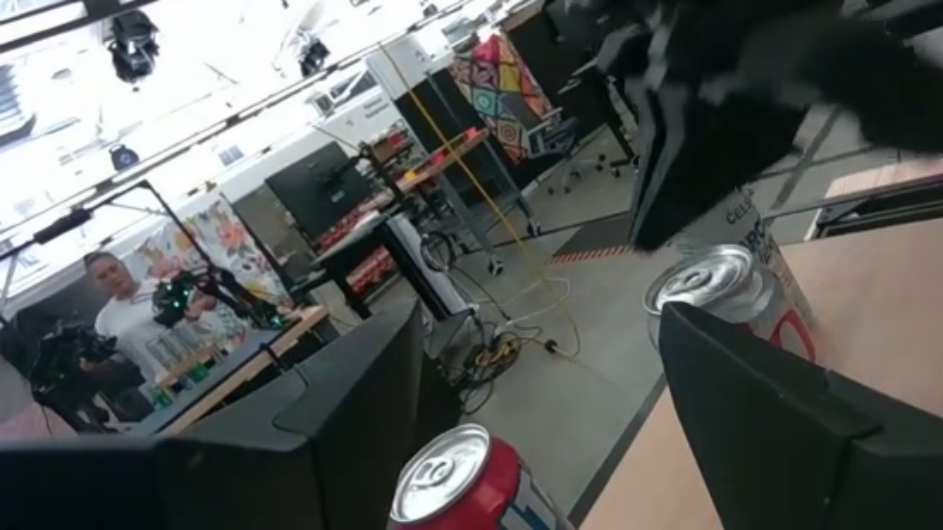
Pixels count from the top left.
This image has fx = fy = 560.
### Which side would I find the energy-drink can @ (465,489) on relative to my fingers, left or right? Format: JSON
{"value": "left"}

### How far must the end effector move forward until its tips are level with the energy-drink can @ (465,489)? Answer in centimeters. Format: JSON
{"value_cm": 7.8}

